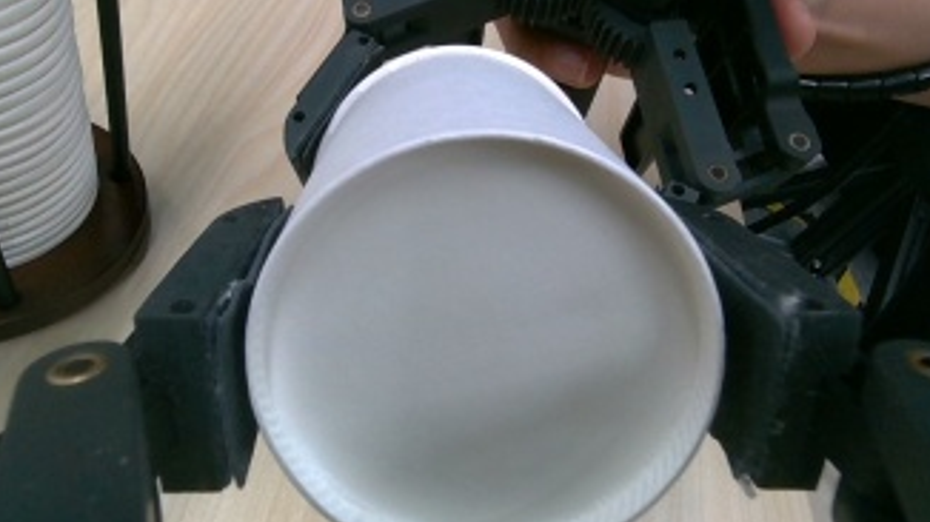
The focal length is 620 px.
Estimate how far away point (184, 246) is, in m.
0.245
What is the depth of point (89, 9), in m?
0.329
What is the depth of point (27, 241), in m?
0.206
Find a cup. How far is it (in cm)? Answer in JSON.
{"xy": [486, 338], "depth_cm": 7.1}
